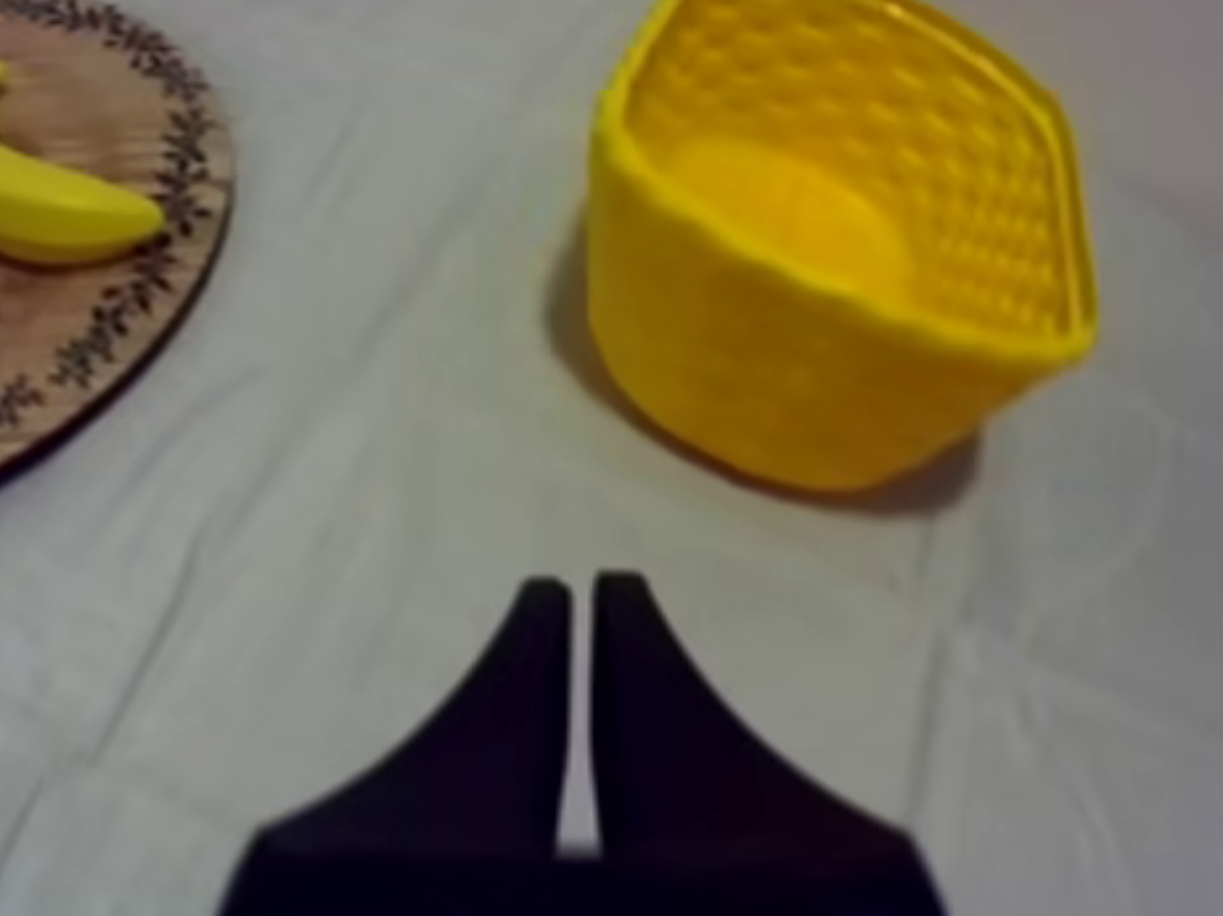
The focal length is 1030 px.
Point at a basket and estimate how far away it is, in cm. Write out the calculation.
Pixel: (816, 371)
Endpoints: (598, 102), (1056, 373)
Span in the image = sqrt((1056 - 598)^2 + (373 - 102)^2) = 532 px
Physical span ≈ 16.3 cm
Distance from the camera = focal length * physical span / span in the image = 1030 * 16.3 / 532 = 31.6 cm
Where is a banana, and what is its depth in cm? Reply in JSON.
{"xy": [22, 183], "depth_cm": 31.2}
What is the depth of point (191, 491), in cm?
30.6
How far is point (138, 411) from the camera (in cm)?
31.7
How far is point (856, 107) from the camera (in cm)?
45.9
